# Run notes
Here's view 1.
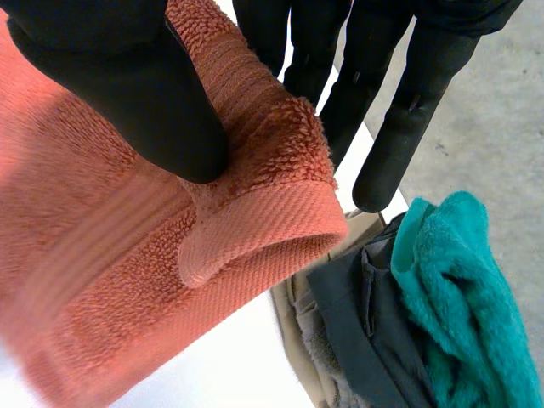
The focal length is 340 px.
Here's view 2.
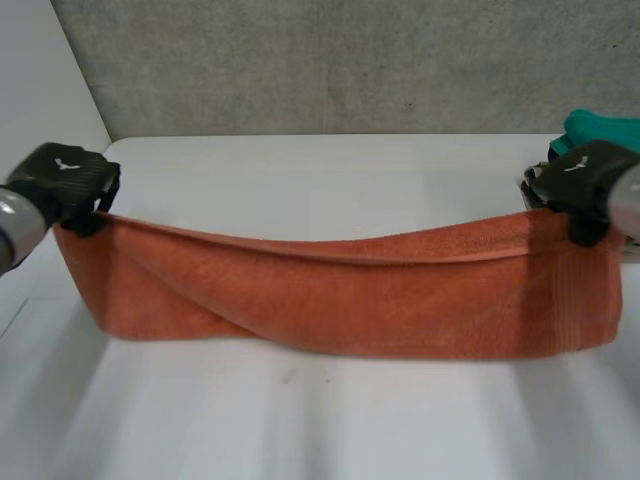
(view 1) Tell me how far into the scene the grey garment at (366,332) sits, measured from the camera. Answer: 263mm
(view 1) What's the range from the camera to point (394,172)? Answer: 119mm
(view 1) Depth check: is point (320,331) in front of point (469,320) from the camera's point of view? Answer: no
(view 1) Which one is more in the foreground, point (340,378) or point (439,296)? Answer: point (439,296)
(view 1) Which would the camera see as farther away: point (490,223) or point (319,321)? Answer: point (490,223)
